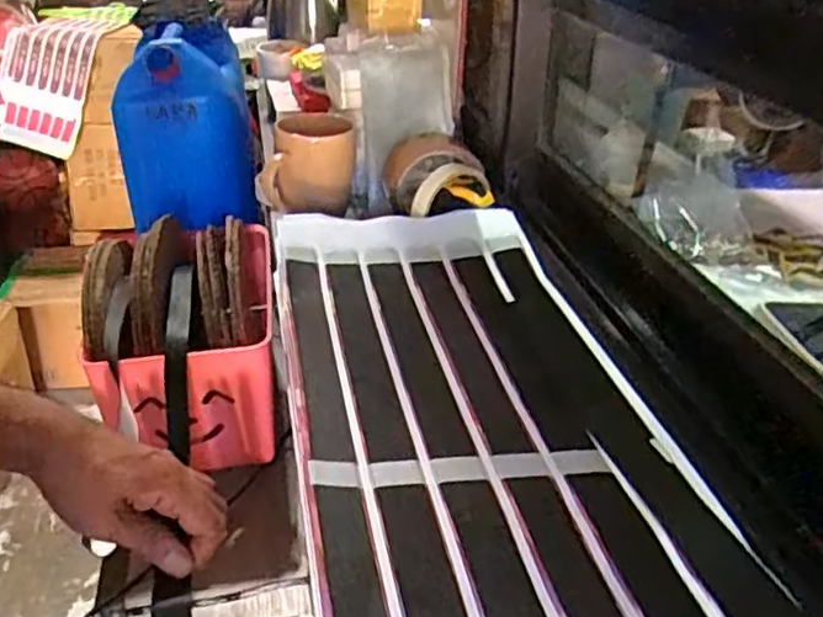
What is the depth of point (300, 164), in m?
0.73
